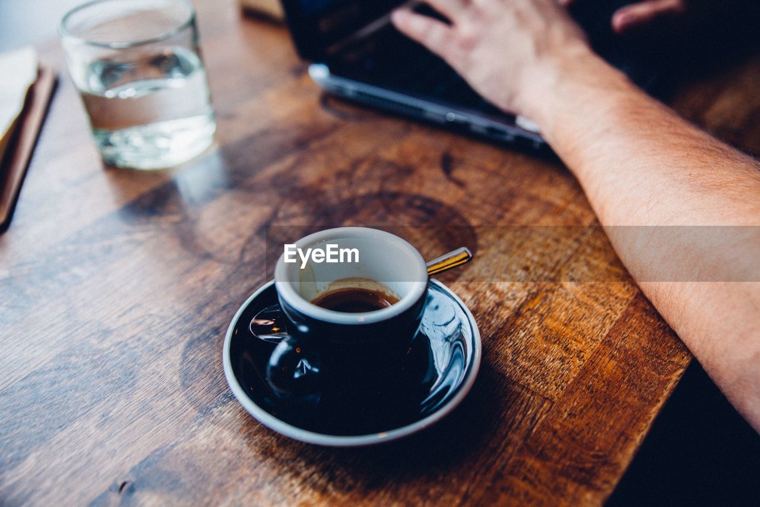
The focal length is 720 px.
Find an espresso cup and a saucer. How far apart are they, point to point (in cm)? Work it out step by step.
Espresso cup: at (341, 332), depth: about 31.3 cm
Saucer: at (379, 408), depth: about 33.6 cm
Gap across the image: about 4.1 cm
Depth gap = 33.6 - 31.3 = 2.3 cm
Total distance = sqrt(gap across the image^2 + depth gap^2) = sqrt(4.1^2 + 2.3^2) = 4.7 cm
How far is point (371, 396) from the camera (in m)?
0.342
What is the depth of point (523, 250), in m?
0.460
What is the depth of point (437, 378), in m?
0.345
